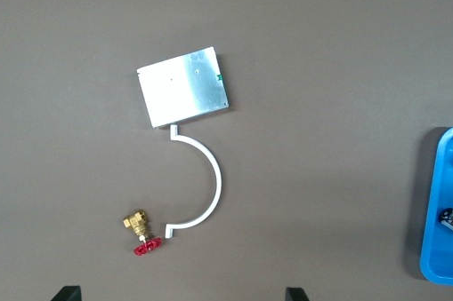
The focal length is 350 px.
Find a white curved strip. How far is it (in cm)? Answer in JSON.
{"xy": [175, 137], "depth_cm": 58.5}
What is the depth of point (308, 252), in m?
0.609
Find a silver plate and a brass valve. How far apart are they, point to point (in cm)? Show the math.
Silver plate: at (182, 87), depth ≈ 55.9 cm
Brass valve: at (137, 221), depth ≈ 60.7 cm
Difference across the image ≈ 23.9 cm
Depth difference = 60.7 - 55.9 = 4.8 cm
Total distance = √(difference across the image² + depth difference²) = √(23.9² + 4.8²) = 24.4 cm
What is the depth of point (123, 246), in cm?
63.6
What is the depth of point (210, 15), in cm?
57.6
